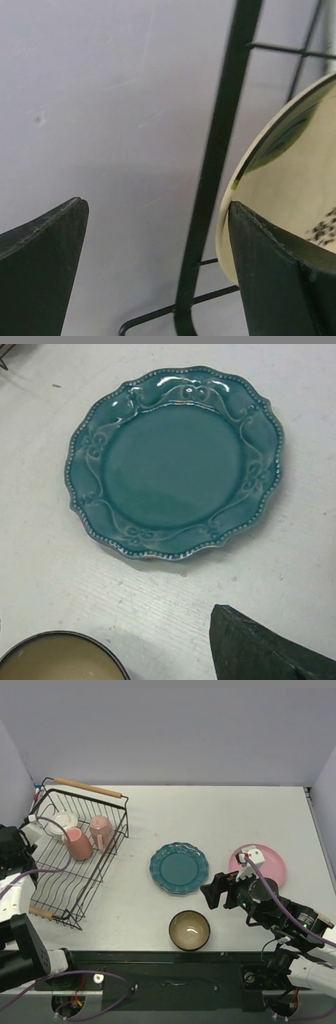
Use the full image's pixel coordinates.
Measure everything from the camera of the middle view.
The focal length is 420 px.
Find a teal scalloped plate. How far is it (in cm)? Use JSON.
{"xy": [175, 459], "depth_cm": 40.2}
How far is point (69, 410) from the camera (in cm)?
46.6
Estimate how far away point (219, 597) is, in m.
0.358
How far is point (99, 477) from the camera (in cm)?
41.4
